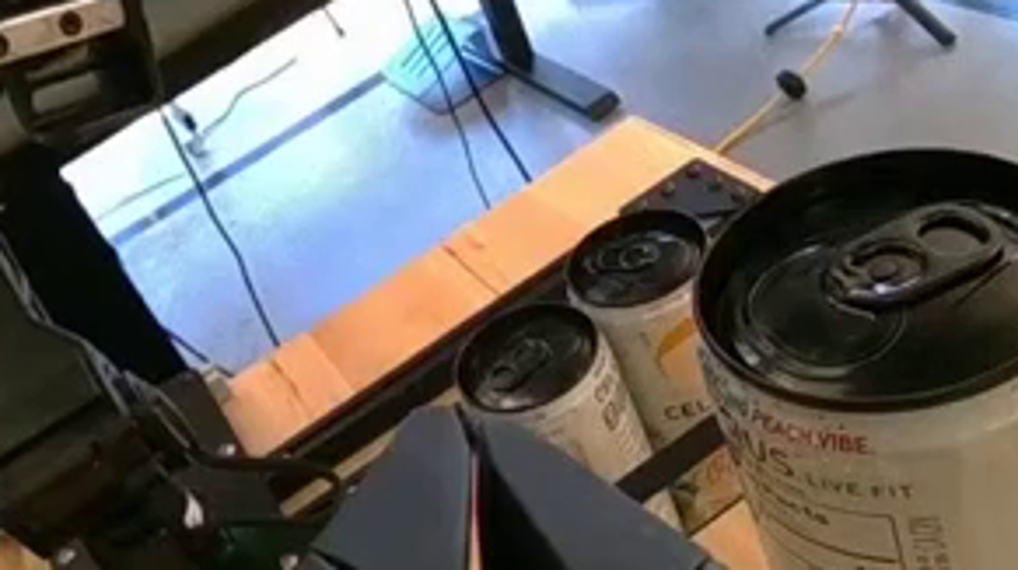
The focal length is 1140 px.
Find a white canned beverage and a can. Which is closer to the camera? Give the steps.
White canned beverage: pixel (543, 382), depth ≈ 39.5 cm
Can: pixel (907, 302), depth ≈ 15.6 cm
Comparison: 15.6 < 39.5
Closer: can
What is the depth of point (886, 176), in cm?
17.7
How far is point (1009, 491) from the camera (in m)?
0.15
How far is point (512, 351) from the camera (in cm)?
41.3
